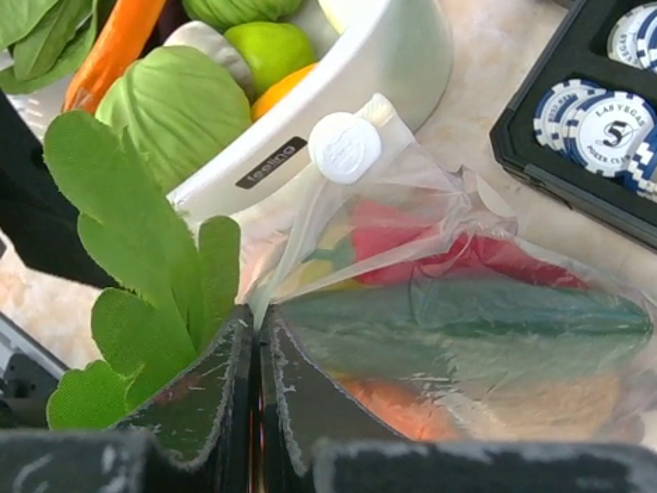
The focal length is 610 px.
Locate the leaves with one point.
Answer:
[143,242]

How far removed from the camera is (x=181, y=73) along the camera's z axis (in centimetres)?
33.0

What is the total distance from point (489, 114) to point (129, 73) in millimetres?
219

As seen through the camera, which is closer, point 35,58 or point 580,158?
point 580,158

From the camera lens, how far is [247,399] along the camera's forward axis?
0.317 ft

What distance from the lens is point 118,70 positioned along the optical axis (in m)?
0.384

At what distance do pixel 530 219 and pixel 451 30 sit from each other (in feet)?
0.453

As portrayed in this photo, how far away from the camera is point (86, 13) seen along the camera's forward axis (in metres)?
0.408

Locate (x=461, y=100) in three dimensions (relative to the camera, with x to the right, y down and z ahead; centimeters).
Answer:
(8.4, -9.3, 39.1)

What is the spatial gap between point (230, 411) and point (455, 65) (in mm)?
357

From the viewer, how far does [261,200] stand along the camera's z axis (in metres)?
0.360

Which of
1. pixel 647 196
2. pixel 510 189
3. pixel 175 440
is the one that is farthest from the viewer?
pixel 510 189

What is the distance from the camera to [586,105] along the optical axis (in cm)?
30.0

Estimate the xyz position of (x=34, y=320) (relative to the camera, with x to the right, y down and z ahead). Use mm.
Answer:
(-288, 72, 570)

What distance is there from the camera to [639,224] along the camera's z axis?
0.934 ft

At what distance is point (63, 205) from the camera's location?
192mm

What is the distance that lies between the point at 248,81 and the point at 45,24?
148 mm

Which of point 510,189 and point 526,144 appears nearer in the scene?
point 526,144
